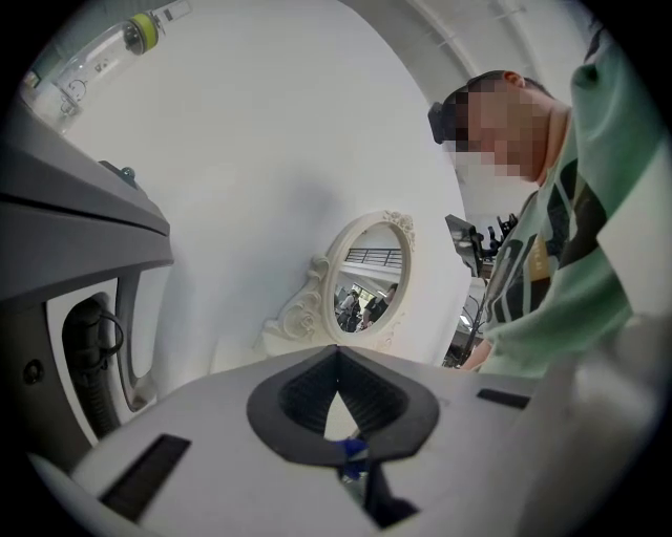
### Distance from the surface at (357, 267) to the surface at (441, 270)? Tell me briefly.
Approximately 33.0 inches.

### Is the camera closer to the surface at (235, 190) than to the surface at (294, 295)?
Yep.

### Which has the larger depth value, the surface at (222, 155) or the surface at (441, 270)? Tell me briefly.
The surface at (441, 270) is the farther one.

